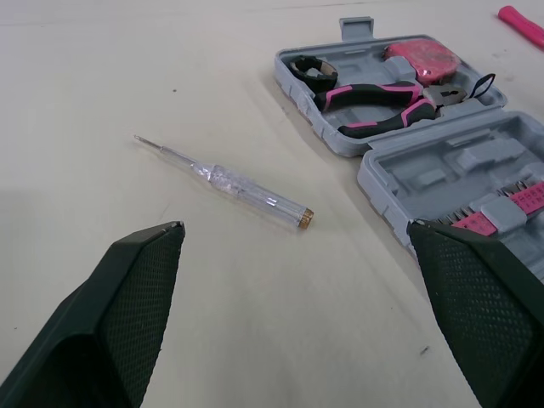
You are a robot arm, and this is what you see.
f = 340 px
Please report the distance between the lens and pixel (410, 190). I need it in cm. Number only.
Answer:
22.7
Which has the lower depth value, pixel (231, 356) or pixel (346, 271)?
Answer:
pixel (231, 356)
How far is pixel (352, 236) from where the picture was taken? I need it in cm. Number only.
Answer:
20.9
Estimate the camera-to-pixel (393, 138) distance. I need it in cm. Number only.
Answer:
24.9
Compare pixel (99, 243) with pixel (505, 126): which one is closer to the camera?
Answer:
pixel (99, 243)
